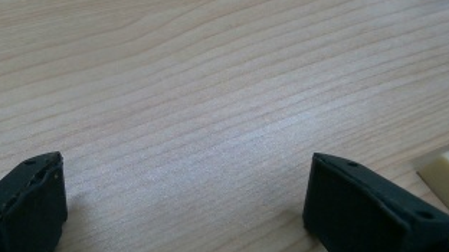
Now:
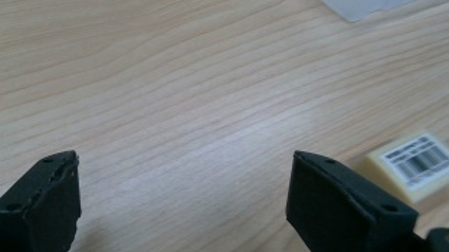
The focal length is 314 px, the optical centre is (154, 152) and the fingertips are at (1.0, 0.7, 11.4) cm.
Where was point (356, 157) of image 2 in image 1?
[423, 157]
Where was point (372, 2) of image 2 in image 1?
out of view
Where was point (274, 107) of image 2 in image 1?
[324, 94]
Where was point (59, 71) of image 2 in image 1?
[84, 45]
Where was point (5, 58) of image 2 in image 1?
[27, 30]
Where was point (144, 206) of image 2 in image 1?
[171, 199]
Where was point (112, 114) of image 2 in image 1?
[140, 94]
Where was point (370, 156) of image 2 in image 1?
[446, 156]
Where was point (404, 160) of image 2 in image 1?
out of view
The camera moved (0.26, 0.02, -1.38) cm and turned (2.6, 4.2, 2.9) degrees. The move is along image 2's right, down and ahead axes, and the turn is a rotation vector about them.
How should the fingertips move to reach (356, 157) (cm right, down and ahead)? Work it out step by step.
In image 1: (423, 157)
Lens distortion: small
With the camera's turn undone = (423, 157) rotated by (-2.6, -4.2, -2.9) degrees = (386, 158)
Disparity in x = 386 - 356 = 30 px
Pixels from centre = 386 - 154 = 232 px
Depth = (focal length * move right - pixels from centre * move ahead) / disparity = (314 * 0.26 - 232 * (-1.38)) / 30 = (81.64 - (-320.16)) / 30 = 401.8 / 30 = 13.4 cm
Right of the camera = (x - centre x) * depth / focal length = (356 - 154) * 13.4 / 314 = 8.6 cm
Down from the camera = (y - centre y) * depth / focal length = (157 - 152) * 13.4 / 314 = 0.2 cm
Offset = (right, down, depth) - fingertips = (8.6, 0.2, 13.4) - (1.0, 0.7, 11.4) = (7.6, -0.5, 2.0) cm
Between the fingers? no
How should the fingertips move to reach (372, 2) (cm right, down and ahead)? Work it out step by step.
In image 1: out of view, so can't triangulate
Depth ~ 17.4 cm
Right of the camera ~ 12.2 cm
Down from the camera ~ -8.5 cm
Offset = (right, down, depth) - fingertips = (12.2, -8.5, 17.4) - (1.0, 0.7, 11.4) = (11.2, -9.2, 6.0) cm
Between the fingers? no
